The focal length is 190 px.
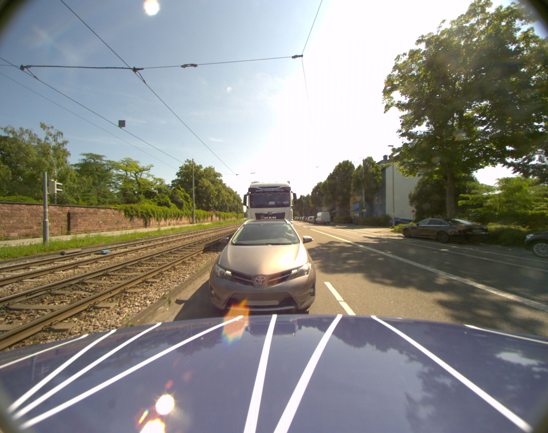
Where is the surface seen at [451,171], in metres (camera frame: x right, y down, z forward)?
(13.01, -3.43, 14.20)

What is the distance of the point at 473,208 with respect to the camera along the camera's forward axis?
1795 cm

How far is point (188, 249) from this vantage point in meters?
10.2

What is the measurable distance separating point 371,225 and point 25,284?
33573mm

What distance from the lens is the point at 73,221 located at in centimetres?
1370

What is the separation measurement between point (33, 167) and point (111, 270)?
126 feet

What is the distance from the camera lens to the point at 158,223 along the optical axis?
78.1ft

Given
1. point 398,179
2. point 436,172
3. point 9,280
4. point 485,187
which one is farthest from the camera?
point 398,179

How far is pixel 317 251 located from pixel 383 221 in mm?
26356

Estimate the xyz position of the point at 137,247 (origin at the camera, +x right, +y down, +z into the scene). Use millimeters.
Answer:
(-7721, 1637, 10834)

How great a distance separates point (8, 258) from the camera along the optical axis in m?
6.42

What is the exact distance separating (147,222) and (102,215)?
5.28m

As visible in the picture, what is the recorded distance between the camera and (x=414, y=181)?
3080 cm

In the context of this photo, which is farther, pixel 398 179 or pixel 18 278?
pixel 398 179

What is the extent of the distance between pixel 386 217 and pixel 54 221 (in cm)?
3656

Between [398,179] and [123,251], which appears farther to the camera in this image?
[398,179]

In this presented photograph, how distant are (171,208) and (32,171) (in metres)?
17.6

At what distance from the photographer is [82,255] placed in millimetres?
8449

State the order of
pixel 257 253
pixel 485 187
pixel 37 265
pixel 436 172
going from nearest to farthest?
pixel 257 253 < pixel 37 265 < pixel 436 172 < pixel 485 187

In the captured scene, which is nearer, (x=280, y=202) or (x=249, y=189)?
(x=249, y=189)

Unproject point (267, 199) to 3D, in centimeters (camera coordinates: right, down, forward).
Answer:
(-49, -123, 1223)

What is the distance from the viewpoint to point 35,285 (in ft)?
16.1

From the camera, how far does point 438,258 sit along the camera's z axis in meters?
7.41
